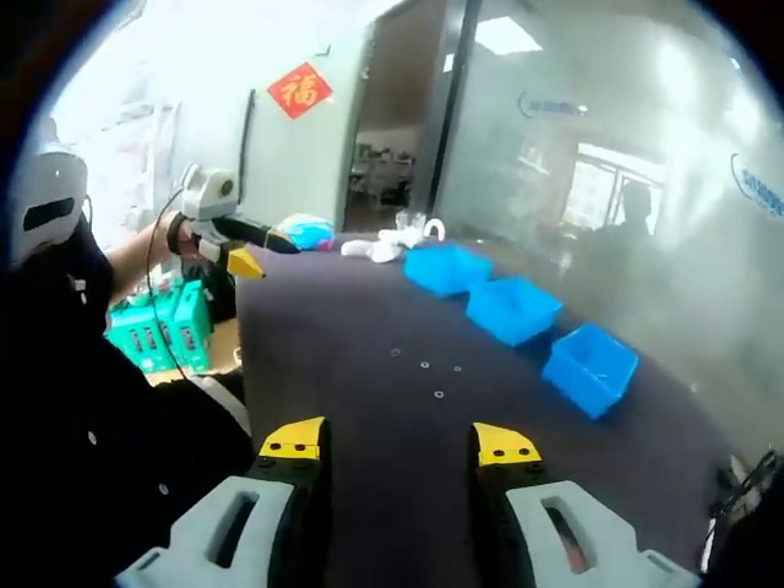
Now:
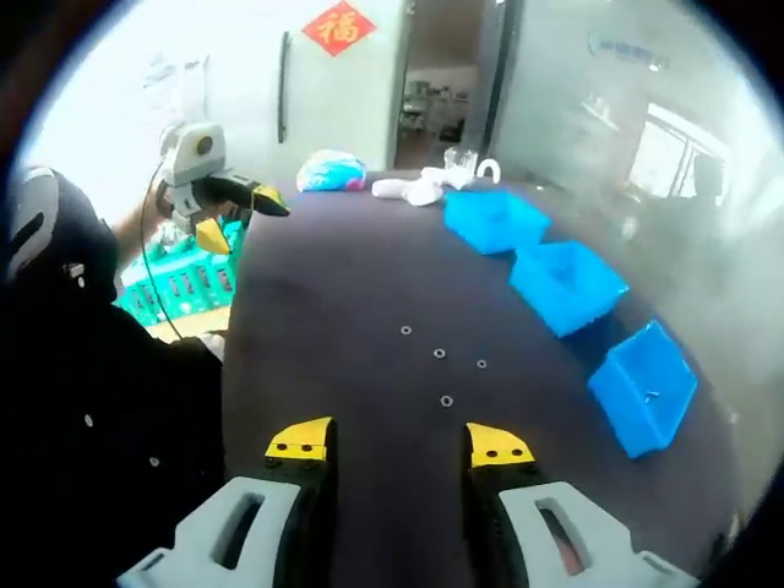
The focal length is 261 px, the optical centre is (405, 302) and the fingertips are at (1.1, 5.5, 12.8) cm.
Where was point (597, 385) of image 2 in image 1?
[550, 371]
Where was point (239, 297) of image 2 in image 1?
[245, 330]
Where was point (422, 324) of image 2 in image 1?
[406, 346]
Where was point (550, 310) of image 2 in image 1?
[502, 329]
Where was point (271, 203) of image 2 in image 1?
[283, 243]
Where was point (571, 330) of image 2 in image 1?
[521, 340]
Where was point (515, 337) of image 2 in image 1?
[478, 350]
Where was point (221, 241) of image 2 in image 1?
[253, 264]
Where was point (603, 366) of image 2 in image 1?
[552, 358]
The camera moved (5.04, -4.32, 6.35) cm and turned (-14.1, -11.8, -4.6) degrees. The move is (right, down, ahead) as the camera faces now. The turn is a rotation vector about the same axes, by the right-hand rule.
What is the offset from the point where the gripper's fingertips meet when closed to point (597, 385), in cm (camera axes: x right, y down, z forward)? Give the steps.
Same point in image 1: (550, 371)
Lens distortion: too large to triangulate
Depth ≈ 20.7 cm
Right of the camera ≈ 20.0 cm
Down from the camera ≈ 8.6 cm
From the fingertips = (right, down, depth) − fingertips = (20.0, 8.6, 20.7) − (1.1, 5.5, 12.8) = (18.9, 3.1, 7.9) cm
If I closed now, would that point be between the fingertips? no
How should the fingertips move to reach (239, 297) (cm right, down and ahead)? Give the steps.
Same point in image 1: (245, 330)
Lens distortion: large, but it has little effect on this depth
Corrected for the turn = (245, 330) rotated by (14.1, 11.8, 4.6) degrees = (311, 256)
Parallax in x = 311 − 239 = 72 px
Pixels from centre = 311 − 405 = -94 px
Depth = (focal length × move right − pixels from centre × move ahead) ÷ parallax = (261 × 5.04 − (-94) × 6.35) ÷ 72 = (1315.44 − (-596.9)) ÷ 72 = 1912.34 ÷ 72 = 26.6 cm
Right of the camera ≈ -19.8 cm
Down from the camera ≈ -0.7 cm
From the fingertips = (right, down, depth) − fingertips = (-19.8, -0.7, 26.6) − (1.1, 5.5, 12.8) = (-20.9, -6.2, 13.8) cm
If I closed now, would that point be between the fingertips? no
